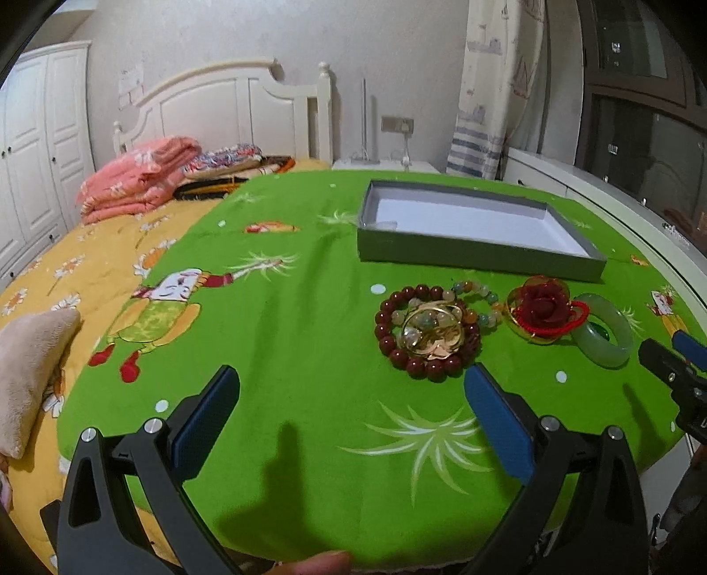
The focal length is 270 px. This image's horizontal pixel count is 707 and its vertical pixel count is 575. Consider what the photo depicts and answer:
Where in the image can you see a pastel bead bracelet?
(480, 294)

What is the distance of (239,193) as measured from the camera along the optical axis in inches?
17.30

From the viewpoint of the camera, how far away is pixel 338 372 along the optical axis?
16.1cm

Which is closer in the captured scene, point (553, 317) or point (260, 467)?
point (260, 467)

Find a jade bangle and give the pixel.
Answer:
[603,332]

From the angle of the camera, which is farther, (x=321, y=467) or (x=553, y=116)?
(x=553, y=116)

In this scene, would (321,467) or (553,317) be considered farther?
(553,317)

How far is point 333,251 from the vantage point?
26.8 centimetres

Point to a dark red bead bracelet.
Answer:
(427, 334)

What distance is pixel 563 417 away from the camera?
0.120 metres

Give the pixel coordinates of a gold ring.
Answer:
(541, 312)

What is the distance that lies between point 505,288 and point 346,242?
0.165 metres

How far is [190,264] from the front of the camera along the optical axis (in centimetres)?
25.8

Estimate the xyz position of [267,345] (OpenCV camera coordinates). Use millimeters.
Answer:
(-58, 37, 176)

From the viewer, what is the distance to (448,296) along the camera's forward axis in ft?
0.633

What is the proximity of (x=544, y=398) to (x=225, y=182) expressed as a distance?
114.4 centimetres

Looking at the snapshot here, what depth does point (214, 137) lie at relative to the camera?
1240mm

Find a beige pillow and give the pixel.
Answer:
(31, 367)

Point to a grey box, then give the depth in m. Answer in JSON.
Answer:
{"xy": [477, 254], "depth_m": 0.232}

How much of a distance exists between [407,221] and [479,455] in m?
0.269

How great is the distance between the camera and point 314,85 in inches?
42.74

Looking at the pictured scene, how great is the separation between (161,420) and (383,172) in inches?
21.75

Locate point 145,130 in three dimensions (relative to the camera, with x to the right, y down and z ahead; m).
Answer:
(-1.344, -1.041, 1.144)
